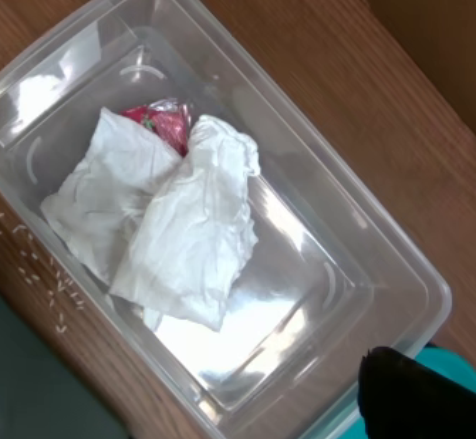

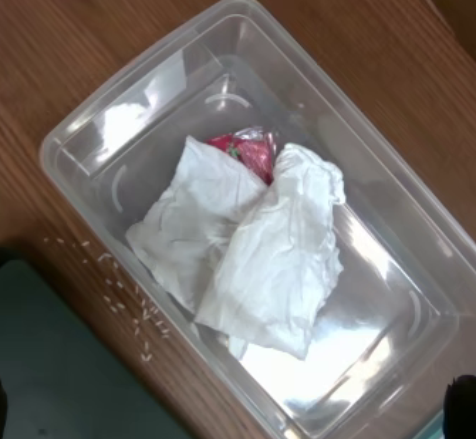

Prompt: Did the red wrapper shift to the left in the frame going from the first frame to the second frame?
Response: No

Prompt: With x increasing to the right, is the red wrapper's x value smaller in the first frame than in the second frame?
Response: Yes

